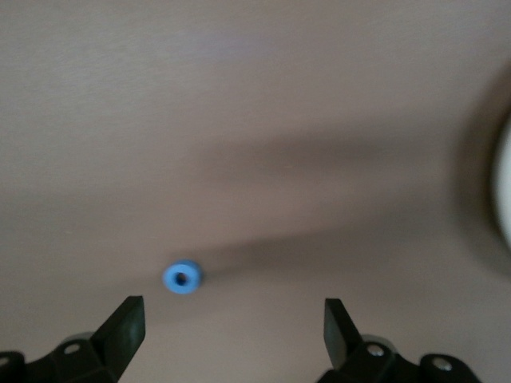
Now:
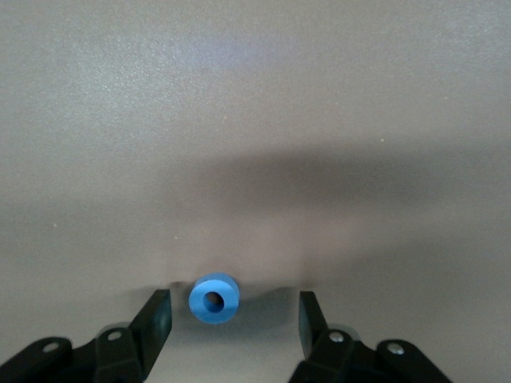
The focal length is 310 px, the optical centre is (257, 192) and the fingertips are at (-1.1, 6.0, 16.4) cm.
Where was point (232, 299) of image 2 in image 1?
[196, 277]
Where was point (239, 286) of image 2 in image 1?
[201, 268]
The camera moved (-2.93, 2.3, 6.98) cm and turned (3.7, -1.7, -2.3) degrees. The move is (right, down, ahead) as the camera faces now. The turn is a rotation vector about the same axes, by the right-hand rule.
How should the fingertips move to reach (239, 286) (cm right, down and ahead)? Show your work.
Same point in image 1: (201, 268)
Lens distortion: small
Without the rotation = (201, 268) rotated by (-3.7, 1.7, 2.3) degrees = (206, 287)
Shift in x = 206 - 239 = -33 px
Pixels from centre = 206 - 257 = -51 px
Depth = (focal length * move right - pixels from centre * move ahead) / shift = (310 * (-2.93) - (-51) * 6.98) / (-33) = (-908.3 - (-355.98)) / (-33) = -552.32 / (-33) = 16.7 cm
Right of the camera = (x - centre x) * depth / focal length = (239 - 257) * 16.7 / 310 = -1.0 cm
Down from the camera = (y - centre y) * depth / focal length = (286 - 192) * 16.7 / 310 = 5.1 cm
From the fingertips = (right, down, depth) - fingertips = (-1.0, 5.1, 16.7) - (-1.1, 6.0, 16.4) = (0.1, -0.9, 0.3) cm
Between the fingers? yes
